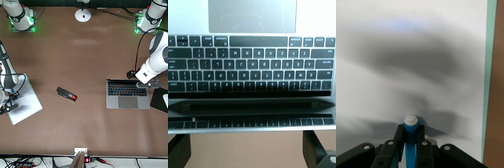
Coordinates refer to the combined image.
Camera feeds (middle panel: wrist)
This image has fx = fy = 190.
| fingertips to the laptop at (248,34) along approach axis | 144 millimeters |
